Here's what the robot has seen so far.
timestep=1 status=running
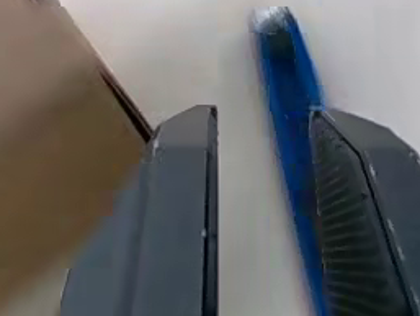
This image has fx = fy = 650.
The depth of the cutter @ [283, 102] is 6.8 inches.
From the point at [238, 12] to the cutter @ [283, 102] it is 1.5 inches.
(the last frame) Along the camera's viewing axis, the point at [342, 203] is 3.1 inches out.
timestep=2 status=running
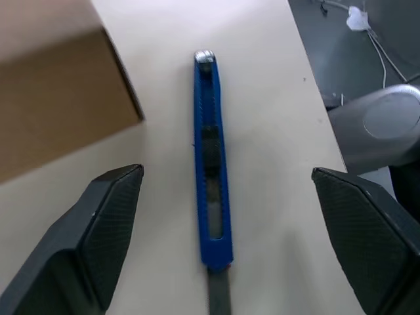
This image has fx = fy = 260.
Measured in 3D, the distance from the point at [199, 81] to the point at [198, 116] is 1.1 inches.
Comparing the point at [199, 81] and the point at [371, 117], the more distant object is the point at [371, 117].
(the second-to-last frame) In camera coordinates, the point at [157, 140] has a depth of 3.3 inches.
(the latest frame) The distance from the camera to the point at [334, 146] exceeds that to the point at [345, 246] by 3.3 inches.
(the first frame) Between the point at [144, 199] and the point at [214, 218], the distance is 0.3 inches.
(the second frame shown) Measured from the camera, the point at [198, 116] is 6.5 inches away.
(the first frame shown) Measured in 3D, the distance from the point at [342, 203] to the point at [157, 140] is 1.0 inches.
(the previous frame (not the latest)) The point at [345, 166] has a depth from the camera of 3.1 inches.
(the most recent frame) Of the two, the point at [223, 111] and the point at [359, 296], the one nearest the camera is the point at [359, 296].
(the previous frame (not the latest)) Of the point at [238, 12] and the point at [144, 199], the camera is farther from the point at [238, 12].
